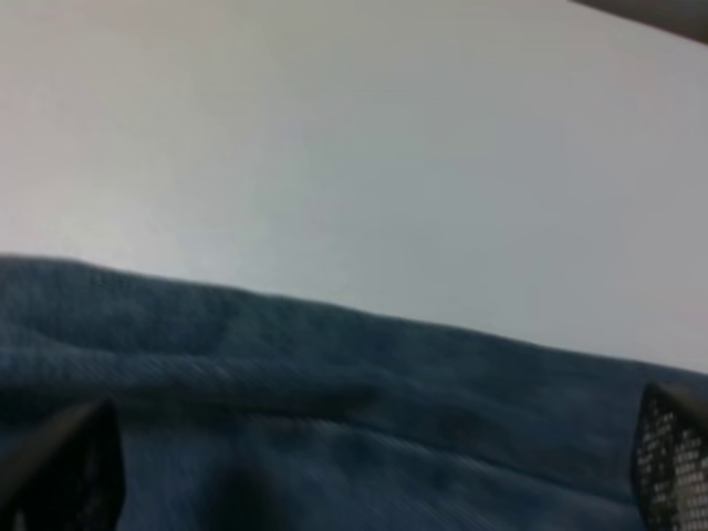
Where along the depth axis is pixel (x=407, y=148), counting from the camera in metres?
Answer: 0.182
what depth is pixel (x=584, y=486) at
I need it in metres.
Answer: 0.148
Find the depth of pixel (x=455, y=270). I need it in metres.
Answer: 0.169
